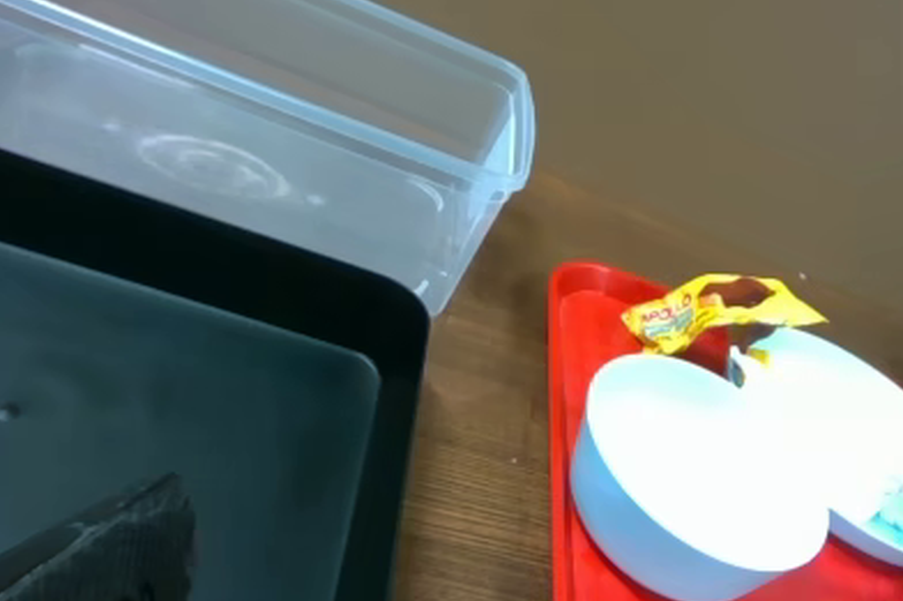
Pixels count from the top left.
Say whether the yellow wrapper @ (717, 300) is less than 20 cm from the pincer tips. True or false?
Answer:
False
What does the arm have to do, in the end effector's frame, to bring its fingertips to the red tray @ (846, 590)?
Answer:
13.8 cm to the right, 23.7 cm down and 18.0 cm forward
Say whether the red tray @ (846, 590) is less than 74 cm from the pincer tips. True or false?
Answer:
True
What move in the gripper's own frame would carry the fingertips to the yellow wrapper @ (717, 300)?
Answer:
9.0 cm to the right, 14.8 cm down and 30.8 cm forward
